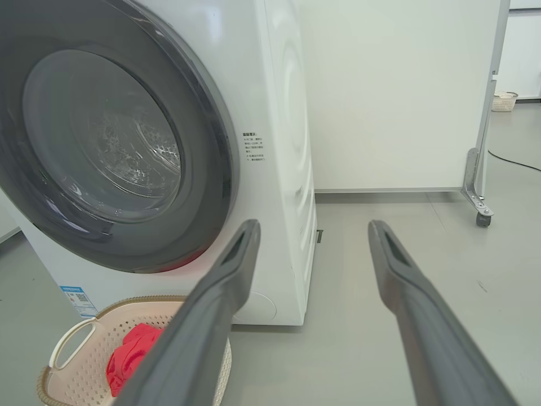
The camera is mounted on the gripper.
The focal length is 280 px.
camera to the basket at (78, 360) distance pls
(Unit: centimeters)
51 centimeters.
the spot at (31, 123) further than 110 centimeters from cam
No.
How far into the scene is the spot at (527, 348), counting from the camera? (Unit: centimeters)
48 centimeters.
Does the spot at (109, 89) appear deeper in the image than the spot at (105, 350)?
No.
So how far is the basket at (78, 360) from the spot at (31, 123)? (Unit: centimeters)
42 centimeters.
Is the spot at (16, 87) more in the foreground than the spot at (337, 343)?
Yes.
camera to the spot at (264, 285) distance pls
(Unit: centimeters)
56 centimeters.
